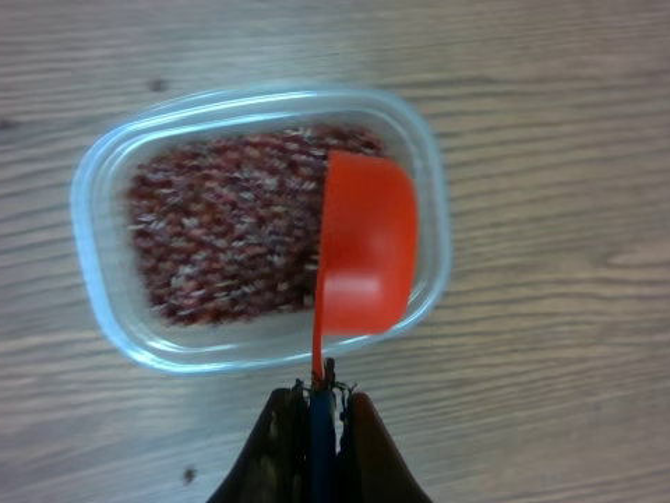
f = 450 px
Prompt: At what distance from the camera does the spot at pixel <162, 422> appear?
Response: 27.6 centimeters

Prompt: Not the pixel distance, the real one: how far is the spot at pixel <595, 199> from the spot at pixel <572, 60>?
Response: 8.7 centimeters

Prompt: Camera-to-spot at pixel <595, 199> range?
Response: 29.0 centimeters

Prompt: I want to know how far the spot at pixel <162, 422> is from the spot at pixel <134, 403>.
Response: 2.1 centimeters

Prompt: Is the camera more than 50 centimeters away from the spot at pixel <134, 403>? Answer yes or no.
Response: No

